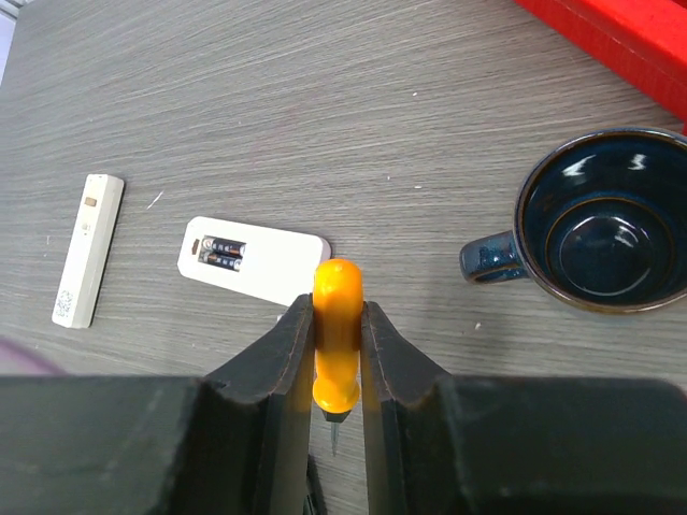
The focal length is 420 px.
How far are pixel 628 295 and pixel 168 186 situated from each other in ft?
1.176

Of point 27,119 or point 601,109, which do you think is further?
point 27,119

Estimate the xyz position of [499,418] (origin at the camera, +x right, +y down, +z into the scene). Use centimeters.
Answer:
(1.2, 1.2, 3.2)

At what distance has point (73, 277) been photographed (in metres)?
0.397

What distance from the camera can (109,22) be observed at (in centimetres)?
49.8

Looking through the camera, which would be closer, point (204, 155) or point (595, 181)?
point (595, 181)

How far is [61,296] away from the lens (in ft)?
1.317

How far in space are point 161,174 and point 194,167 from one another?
0.043m

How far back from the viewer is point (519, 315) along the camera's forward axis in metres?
0.219

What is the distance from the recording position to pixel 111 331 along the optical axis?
38.7 cm

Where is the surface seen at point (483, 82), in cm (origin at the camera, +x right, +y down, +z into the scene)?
(8.4, -10.6, 25.1)

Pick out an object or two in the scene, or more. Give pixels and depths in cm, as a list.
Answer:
- orange-handled screwdriver [337,284]: 12.6 cm
- dark blue mug [602,219]: 19.8 cm
- white remote [269,260]: 28.3 cm

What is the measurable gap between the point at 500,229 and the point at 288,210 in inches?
5.89

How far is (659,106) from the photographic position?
204 mm

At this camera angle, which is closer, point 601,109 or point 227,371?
point 227,371

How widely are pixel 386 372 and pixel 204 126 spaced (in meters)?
0.350

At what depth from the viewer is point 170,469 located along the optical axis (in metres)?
0.031

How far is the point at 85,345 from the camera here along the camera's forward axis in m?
0.403
